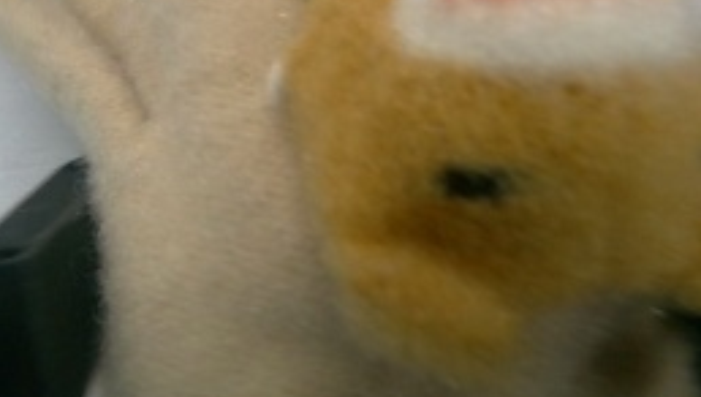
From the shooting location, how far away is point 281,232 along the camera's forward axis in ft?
0.238

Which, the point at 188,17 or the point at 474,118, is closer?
the point at 474,118

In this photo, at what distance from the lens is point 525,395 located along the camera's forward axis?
73 millimetres

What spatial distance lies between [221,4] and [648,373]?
0.075m

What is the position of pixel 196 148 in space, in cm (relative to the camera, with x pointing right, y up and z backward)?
(-2.1, 0.7, -7.8)

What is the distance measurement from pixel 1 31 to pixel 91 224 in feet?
0.127

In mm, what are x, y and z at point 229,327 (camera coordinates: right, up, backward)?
(-15, -16, -73)

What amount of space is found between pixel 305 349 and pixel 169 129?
35 millimetres

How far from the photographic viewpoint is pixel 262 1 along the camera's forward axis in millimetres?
80

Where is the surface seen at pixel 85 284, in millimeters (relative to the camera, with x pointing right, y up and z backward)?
(-36, -12, -79)

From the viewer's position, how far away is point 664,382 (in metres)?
0.077

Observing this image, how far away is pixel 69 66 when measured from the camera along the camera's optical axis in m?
0.089

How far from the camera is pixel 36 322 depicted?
69mm

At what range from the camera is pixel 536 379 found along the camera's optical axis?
0.073 m

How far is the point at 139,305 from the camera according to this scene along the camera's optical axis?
0.076m

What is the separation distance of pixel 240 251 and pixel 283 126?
1.7 centimetres

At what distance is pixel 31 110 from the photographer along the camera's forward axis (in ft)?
0.358

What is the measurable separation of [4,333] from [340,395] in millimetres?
41

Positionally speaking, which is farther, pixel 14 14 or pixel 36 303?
pixel 14 14

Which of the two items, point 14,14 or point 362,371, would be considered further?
point 14,14
